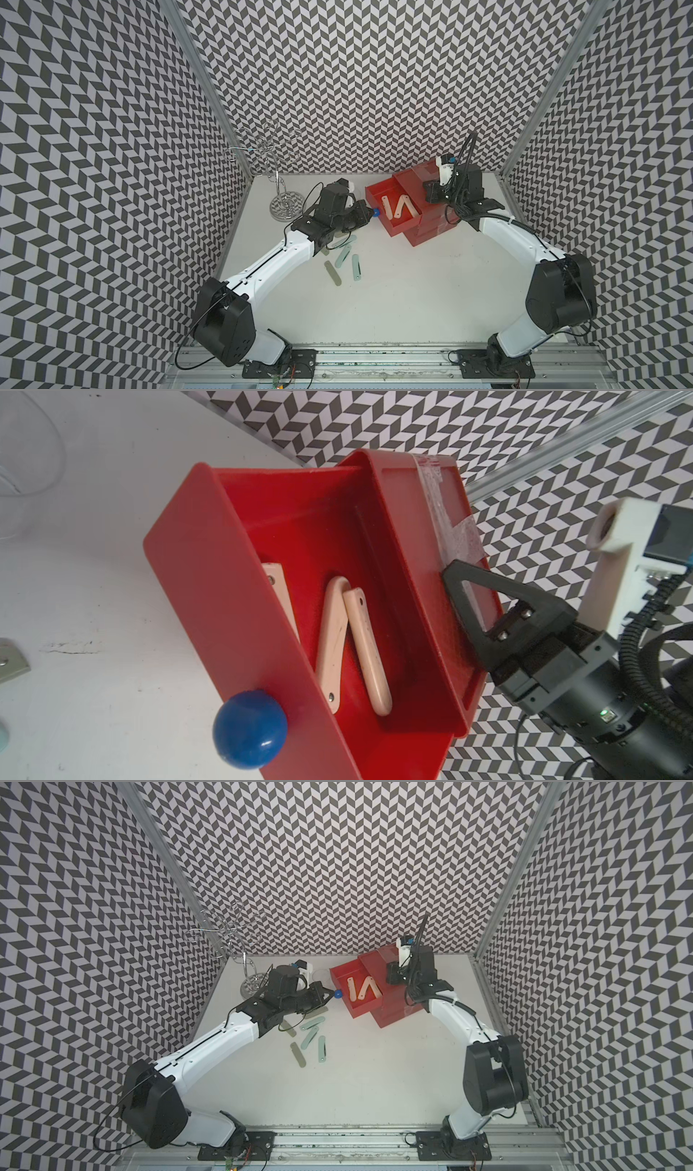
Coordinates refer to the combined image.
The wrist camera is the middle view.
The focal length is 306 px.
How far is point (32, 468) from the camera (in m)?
0.25
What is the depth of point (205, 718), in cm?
30.9
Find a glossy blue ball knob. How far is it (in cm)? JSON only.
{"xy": [250, 729], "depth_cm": 11.9}
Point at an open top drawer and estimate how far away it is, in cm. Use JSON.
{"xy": [217, 603], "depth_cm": 13.2}
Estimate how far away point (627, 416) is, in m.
0.49
